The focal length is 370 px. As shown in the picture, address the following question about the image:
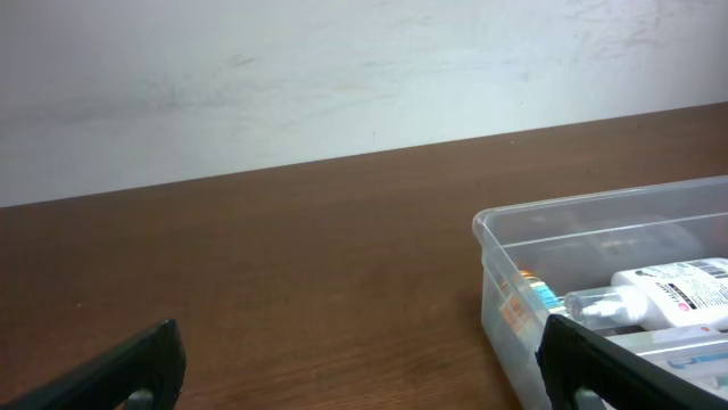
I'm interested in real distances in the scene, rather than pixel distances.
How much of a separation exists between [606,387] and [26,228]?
0.673 m

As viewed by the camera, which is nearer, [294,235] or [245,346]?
[245,346]

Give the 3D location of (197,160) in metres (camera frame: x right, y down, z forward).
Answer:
(-0.268, -0.074, 0.587)

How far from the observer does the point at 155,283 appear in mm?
383

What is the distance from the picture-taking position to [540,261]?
0.279 m

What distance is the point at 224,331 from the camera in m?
0.319

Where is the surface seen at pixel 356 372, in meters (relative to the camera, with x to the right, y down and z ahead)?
(-0.007, 0.125, 0.276)

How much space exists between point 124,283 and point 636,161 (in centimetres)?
68.4

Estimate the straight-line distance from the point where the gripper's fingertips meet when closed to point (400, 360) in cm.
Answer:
20.7

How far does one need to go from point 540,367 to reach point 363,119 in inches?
21.41

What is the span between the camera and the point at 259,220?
0.475m

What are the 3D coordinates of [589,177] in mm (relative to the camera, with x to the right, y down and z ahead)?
(308, -40, 504)

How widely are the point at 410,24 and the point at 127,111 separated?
434mm

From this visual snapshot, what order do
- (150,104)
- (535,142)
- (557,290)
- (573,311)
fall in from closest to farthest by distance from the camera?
(573,311), (557,290), (150,104), (535,142)

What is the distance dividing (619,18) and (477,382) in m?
0.644

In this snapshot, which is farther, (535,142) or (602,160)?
(535,142)

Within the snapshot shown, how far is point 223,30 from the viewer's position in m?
0.509

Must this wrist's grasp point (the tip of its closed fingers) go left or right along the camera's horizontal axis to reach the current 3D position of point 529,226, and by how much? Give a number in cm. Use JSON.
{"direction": "right", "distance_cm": 12.0}

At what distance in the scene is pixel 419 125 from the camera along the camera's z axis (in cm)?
62.7

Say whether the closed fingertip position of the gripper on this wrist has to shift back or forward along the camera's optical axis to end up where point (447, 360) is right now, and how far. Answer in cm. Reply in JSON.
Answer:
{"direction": "forward", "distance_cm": 18.4}

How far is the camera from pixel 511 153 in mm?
594

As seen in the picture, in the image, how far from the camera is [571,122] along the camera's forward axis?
0.678 meters

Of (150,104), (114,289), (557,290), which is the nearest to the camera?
(557,290)

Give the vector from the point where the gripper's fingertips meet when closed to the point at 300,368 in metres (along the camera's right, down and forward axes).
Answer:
(-0.048, 0.091, 0.187)

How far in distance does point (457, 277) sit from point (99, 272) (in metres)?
0.387

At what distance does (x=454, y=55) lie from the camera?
582mm
